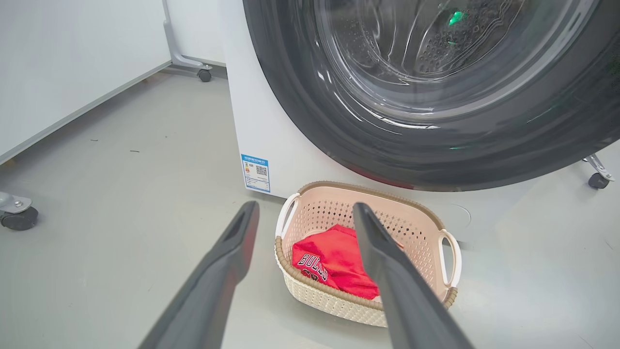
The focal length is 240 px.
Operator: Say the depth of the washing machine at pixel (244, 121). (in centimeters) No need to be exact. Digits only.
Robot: 44
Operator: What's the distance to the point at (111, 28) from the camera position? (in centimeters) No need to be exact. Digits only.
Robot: 70
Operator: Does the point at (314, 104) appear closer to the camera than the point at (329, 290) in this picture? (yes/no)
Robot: No.
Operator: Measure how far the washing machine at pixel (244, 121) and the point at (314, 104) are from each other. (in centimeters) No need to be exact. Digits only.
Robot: 14
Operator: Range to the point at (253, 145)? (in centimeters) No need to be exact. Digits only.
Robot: 47
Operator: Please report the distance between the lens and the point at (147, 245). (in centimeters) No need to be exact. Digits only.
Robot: 43
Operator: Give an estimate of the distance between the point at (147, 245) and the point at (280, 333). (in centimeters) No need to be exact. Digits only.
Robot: 29
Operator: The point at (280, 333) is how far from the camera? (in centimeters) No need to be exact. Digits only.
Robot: 38
